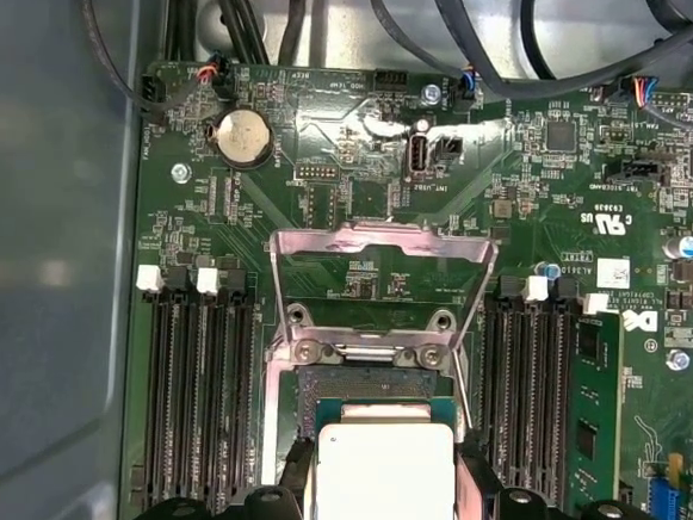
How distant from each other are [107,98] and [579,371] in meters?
0.192

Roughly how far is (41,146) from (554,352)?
17.9 cm

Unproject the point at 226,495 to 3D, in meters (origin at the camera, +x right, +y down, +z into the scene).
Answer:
(-0.045, 0.087, 0.175)

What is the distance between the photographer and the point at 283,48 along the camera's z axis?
0.644 ft

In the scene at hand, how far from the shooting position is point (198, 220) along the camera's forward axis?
18.1 cm

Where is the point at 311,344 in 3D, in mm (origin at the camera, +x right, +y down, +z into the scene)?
(-13, 31, 173)

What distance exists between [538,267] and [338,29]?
12.8 cm

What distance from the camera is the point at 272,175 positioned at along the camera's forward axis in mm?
182

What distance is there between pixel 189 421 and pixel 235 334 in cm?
3.6

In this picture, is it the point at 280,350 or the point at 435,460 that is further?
the point at 280,350

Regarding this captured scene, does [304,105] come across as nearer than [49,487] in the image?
No

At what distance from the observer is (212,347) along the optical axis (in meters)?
0.177

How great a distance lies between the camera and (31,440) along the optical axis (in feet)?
0.425

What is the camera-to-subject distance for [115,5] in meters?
0.161

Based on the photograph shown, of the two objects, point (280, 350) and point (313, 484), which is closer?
point (313, 484)

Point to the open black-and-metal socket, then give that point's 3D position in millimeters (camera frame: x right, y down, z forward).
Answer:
(371,381), at (9, 45, 174)

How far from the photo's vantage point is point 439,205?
18.2cm

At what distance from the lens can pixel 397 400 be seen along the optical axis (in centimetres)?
15.6
